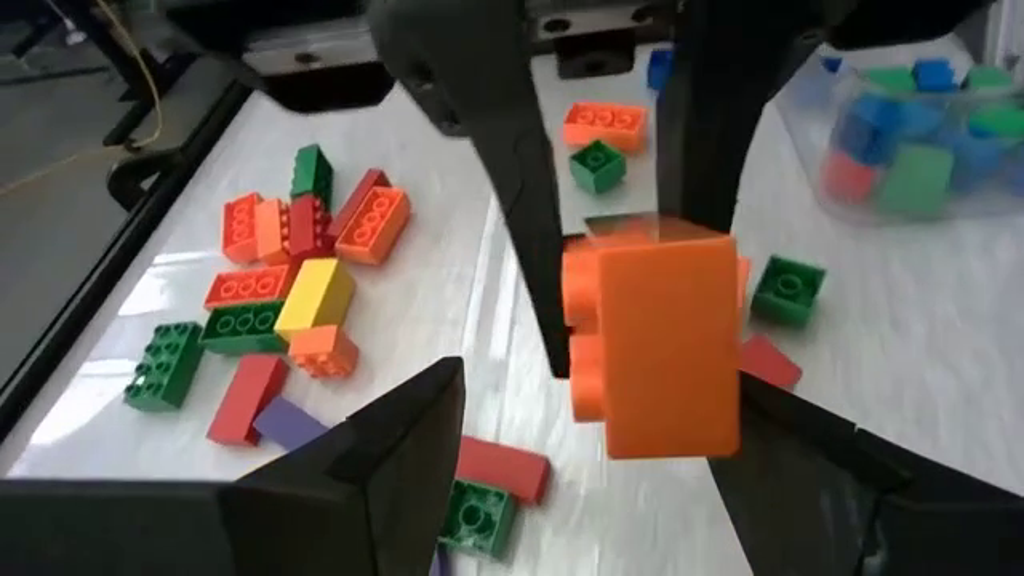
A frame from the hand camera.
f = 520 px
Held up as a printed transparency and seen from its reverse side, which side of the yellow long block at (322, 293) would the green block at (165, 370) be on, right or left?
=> Right
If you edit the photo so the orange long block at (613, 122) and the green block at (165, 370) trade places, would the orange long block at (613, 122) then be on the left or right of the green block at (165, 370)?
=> Left
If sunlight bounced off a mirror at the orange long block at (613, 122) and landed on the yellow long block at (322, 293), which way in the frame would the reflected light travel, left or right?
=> Left
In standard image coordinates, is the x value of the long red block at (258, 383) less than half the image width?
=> Yes
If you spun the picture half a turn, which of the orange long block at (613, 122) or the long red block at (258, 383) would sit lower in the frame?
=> The orange long block
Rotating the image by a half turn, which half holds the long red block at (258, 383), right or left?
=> Right
